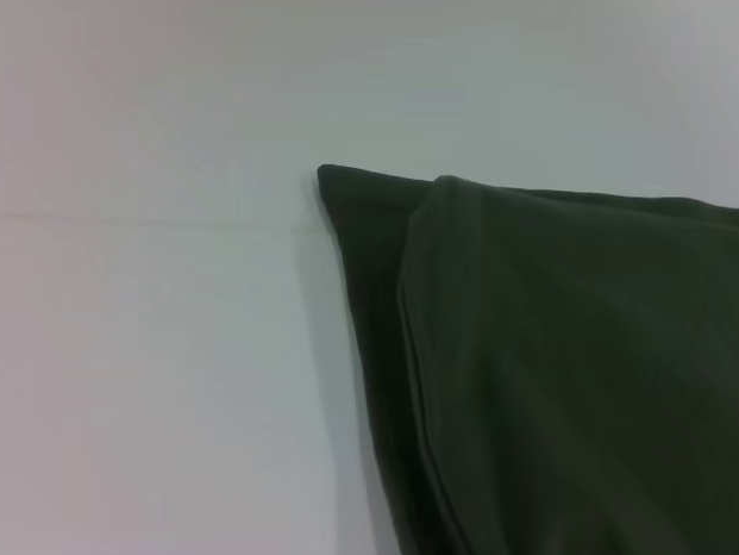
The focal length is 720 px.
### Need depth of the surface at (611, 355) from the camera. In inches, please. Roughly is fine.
Roughly 11 in from the viewpoint.

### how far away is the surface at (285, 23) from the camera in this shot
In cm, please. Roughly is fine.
Depth: 43 cm.

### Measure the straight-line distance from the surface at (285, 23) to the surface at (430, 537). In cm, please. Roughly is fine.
It comes to 32 cm.

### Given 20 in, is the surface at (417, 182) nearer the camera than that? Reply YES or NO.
YES

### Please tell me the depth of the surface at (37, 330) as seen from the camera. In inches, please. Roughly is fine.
It's 9 in away.

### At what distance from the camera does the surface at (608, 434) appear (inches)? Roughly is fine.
10 in, roughly.

